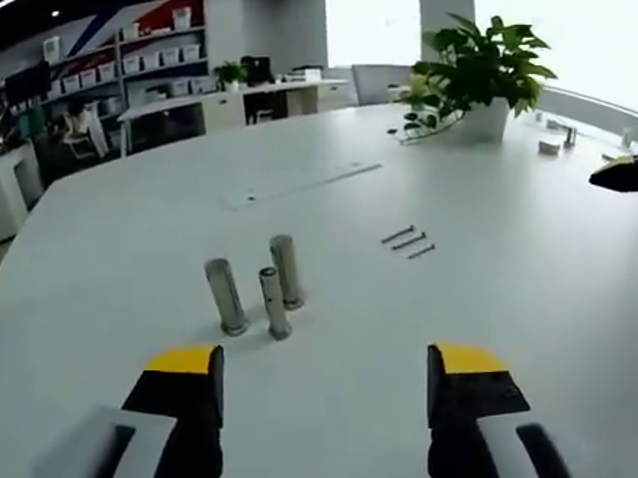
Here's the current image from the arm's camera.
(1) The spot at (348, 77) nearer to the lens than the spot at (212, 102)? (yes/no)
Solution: no
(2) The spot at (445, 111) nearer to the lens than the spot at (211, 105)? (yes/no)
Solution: yes
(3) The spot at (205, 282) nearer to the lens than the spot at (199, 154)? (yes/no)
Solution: yes
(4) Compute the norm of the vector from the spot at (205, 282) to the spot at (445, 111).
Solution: Estimated: 0.69 m.
